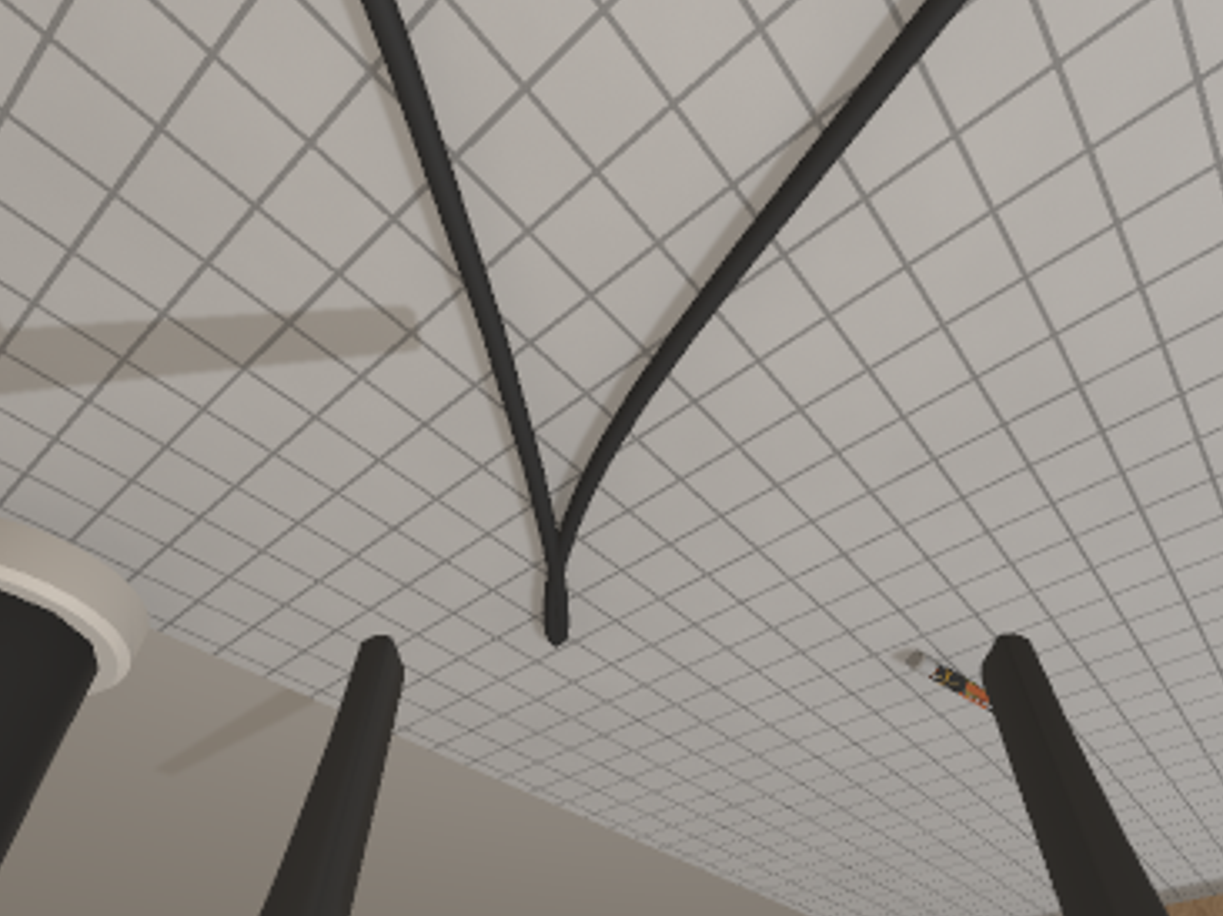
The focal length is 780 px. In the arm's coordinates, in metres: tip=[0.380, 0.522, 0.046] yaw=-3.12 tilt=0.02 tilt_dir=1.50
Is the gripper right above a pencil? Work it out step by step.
Pencil: pixel (947, 676)
Spot straight below the gripper: (675, 284)
Error right in the picture ≈ 0.120 m
Error up in the picture ≈ -0.175 m
Picture right, in the arm's axes = (cos(yaw), sin(yaw)) = (cos(-3.12), sin(-3.12)) = (-1.000, -0.022)
Picture up, in the arm's axes = (-sin(yaw), cos(yaw)) = (0.022, -1.000)
Move = error right × picture right + error up × picture up = 0.120 × (-1.000, -0.022) + (-0.175) × (0.022, -1.000) = (-0.124, 0.172) m
Target = tip + move = (0.380, 0.522) + (-0.124, 0.172) = (0.256, 0.694) m
Length of the move = √((-0.124)² + 0.172²) = 0.212 m
Lined up (within 0.02 m)? 0.212 ≥ 0.02, so no
